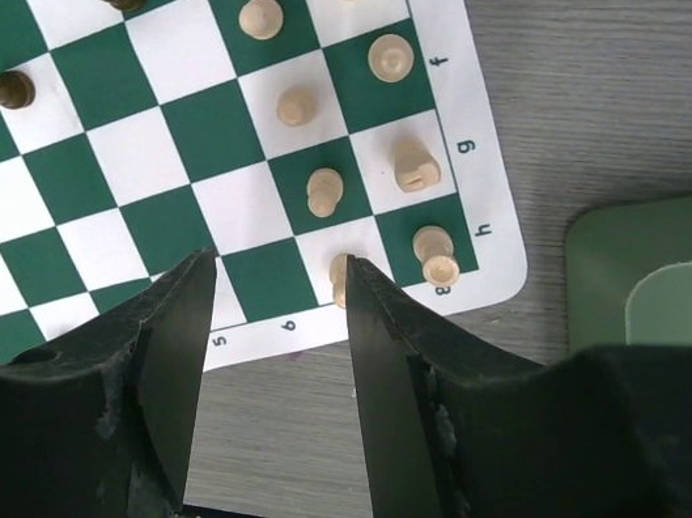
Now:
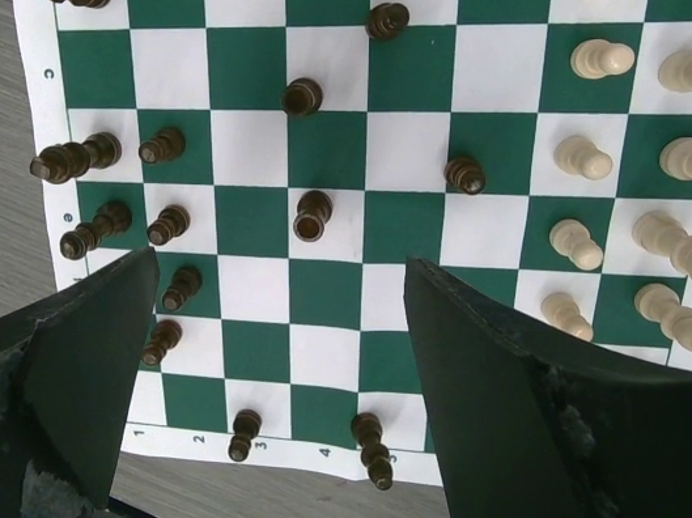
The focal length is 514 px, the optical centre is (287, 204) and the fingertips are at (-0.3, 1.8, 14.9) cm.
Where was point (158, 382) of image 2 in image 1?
out of view
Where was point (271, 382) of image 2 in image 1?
[71, 296]
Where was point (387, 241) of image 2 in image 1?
[97, 97]
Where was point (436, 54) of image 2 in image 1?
out of view
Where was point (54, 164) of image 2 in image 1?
out of view
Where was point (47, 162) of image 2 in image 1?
out of view
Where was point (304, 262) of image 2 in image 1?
[36, 153]
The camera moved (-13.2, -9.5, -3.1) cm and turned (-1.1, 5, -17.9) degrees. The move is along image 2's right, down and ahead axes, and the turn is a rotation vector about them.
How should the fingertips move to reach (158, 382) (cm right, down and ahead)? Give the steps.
In image 1: out of view, so can't triangulate
Depth by eye ≈ 29.1 cm
Right of the camera = (x − centre x) × depth / focal length = (158 − 287) × 29.1 / 514 = -7.3 cm
Down from the camera = (y − centre y) × depth / focal length = (382 − 204) × 29.1 / 514 = 10.1 cm
Offset = (right, down, depth) − fingertips = (-7.3, 10.1, 29.1) − (-0.3, 1.8, 14.9) = (-7.0, 8.3, 14.2) cm
Is that point where the fingertips would close? no
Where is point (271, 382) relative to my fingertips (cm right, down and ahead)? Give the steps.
In image 1: (71, 296)
Lens distortion: small
With the camera's turn undone = (71, 296) rotated by (1.1, -5, 17.9) degrees = (0, 209)
Parallax in x = 0 − 271 = -271 px
Pixels from centre = 0 − 287 = -287 px
Depth = (focal length × move right − pixels from centre × move ahead) / parallax = (514 × (-13.2) − (-287) × (-3.1)) / (-271) = (-6784.8 − 889.7) / (-271) = -7674.5 / (-271) = 28.3 cm
Right of the camera = (x − centre x) × depth / focal length = (271 − 287) × 28.3 / 514 = -0.9 cm
Down from the camera = (y − centre y) × depth / focal length = (382 − 204) × 28.3 / 514 = 9.8 cm
Offset = (right, down, depth) − fingertips = (-0.9, 9.8, 28.3) − (-0.3, 1.8, 14.9) = (-0.6, 8.0, 13.4) cm
Is that point where the fingertips would close? no
